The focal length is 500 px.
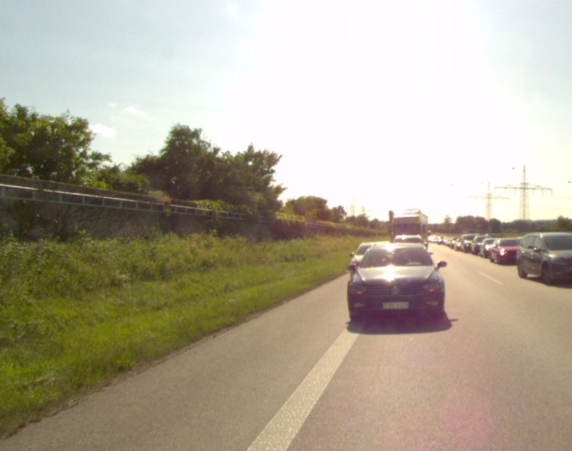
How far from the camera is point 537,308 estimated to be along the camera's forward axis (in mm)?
10024

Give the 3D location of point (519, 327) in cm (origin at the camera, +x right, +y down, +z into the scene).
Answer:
(416, 181, 806)

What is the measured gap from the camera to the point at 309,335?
8.79 metres

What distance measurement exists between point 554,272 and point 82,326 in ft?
38.8

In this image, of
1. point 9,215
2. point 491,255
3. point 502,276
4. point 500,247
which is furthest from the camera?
point 491,255

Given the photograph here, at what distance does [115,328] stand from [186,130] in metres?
15.9

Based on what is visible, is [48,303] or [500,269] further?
[500,269]

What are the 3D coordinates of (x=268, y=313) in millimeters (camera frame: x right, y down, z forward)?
(-258, 2080, 12128)

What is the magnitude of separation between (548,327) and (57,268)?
1024 cm

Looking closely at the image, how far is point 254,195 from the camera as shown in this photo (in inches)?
1077

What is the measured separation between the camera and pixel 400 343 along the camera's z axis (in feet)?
25.3

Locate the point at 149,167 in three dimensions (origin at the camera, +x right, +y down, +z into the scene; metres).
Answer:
(-5.80, -2.59, 25.20)

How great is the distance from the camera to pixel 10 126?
15.4 metres

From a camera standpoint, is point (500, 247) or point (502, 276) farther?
point (500, 247)

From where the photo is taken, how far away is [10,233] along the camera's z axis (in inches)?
494

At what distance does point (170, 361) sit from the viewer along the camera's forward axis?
7.83 m

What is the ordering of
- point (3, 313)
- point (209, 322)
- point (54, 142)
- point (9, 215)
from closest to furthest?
point (3, 313), point (209, 322), point (9, 215), point (54, 142)

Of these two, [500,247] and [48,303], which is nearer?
[48,303]

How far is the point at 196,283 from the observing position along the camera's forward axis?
1607 centimetres

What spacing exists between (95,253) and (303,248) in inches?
760

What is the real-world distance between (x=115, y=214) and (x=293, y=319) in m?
7.60

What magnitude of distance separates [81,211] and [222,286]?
14.6ft

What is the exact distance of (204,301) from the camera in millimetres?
14469
